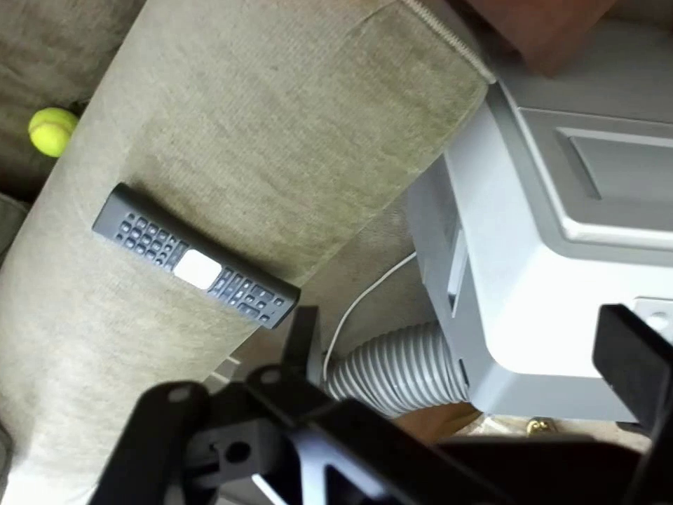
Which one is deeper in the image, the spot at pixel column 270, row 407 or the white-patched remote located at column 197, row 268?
white-patched remote located at column 197, row 268
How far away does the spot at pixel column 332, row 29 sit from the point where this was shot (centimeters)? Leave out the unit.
39
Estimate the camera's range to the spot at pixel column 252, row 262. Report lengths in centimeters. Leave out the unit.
49
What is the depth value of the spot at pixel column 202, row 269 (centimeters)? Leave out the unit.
47
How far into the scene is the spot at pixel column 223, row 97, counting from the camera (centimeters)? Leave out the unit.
42
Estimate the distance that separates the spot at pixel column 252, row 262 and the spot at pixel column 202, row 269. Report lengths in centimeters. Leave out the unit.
5
